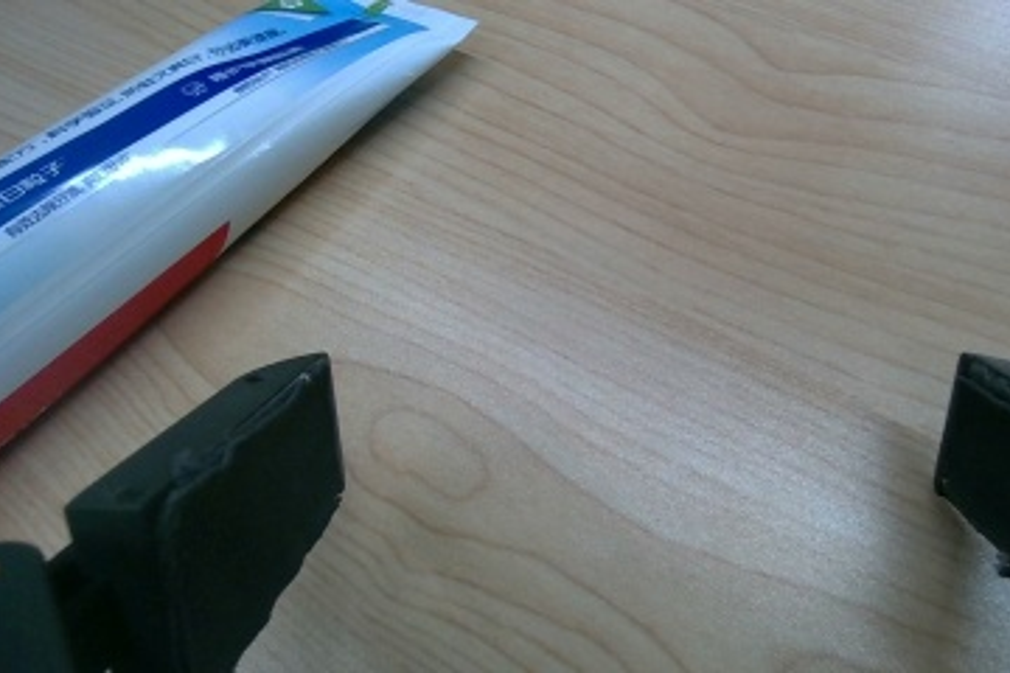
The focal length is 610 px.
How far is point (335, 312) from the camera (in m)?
0.127
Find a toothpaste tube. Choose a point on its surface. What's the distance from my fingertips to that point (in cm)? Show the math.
Where the fingertips would meet: pixel (630, 371), depth ≈ 11.2 cm
Toothpaste tube: pixel (130, 192), depth ≈ 11.5 cm
Forward = object depth − fingertip depth = 11.5 − 11.2 = 0.3 cm
Right of the fingertips ≈ -9.4 cm
Down from the fingertips ≈ -3.4 cm
Distance = √(forward² + right² + down²) = √(0.3² + (-9.4)² + (-3.4)²) = 10.0 cm
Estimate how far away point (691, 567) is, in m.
0.098
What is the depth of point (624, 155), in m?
0.140
